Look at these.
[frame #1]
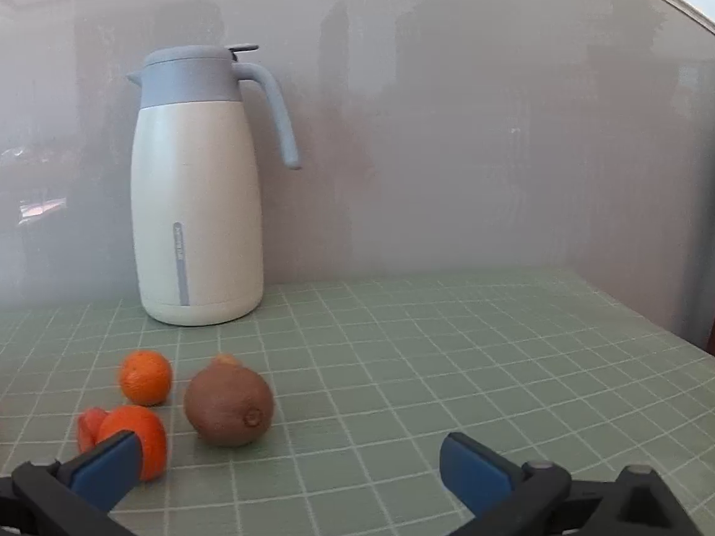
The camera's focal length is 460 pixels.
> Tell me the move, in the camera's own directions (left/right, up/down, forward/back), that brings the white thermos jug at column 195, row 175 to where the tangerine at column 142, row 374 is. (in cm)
left 1.4 cm, down 16.1 cm and back 8.6 cm
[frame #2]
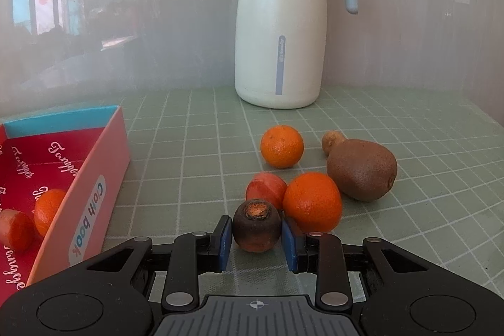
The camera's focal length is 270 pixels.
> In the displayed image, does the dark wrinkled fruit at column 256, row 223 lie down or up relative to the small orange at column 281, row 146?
down
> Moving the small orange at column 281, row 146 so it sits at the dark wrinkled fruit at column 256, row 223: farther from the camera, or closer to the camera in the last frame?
closer
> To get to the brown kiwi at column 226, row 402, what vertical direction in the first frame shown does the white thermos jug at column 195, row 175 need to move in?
down
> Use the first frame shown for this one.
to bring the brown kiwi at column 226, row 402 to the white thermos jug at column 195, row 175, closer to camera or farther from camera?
farther
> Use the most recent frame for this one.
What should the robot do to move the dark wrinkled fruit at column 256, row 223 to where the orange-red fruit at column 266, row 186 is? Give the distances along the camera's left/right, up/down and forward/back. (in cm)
right 0.6 cm, up 1.5 cm and forward 3.9 cm
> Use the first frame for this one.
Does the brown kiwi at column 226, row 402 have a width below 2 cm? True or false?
false
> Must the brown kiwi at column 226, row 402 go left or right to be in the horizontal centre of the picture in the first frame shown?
right
